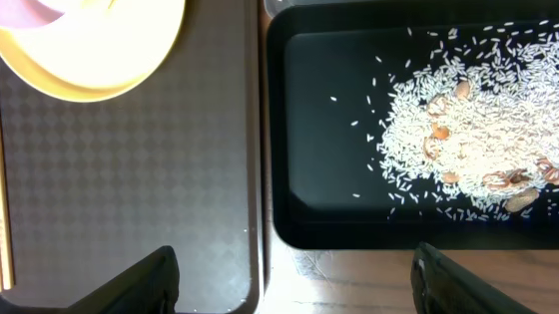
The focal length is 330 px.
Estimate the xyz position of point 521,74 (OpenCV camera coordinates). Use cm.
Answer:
(19.9, -6.8, 25.8)

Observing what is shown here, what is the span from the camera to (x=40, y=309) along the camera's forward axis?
336mm

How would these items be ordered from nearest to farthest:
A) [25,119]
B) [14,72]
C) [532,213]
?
[532,213], [14,72], [25,119]

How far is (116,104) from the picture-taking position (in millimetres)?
303

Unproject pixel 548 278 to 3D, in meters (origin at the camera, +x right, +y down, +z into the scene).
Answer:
(0.237, 0.107, 0.276)

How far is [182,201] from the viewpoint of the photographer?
30.6 centimetres

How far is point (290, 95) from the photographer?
0.930 feet

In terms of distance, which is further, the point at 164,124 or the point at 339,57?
the point at 164,124

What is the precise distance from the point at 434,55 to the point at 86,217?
1.159 ft

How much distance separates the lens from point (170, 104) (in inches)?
11.70

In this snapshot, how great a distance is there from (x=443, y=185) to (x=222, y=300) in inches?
9.03

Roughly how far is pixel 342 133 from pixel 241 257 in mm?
149

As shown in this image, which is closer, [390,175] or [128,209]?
[390,175]

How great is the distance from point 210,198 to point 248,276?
3.21 inches

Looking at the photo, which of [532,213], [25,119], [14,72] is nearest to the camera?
[532,213]

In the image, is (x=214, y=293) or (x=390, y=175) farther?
(x=214, y=293)

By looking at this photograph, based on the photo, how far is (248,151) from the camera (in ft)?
0.958

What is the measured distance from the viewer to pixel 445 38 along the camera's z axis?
0.862ft

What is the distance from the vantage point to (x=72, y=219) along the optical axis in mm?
321

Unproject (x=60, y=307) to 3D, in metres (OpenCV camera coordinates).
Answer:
(-0.222, 0.153, 0.333)

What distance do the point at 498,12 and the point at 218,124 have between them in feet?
0.804

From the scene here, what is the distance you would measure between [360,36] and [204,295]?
278 mm

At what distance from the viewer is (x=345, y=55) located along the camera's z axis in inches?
10.78
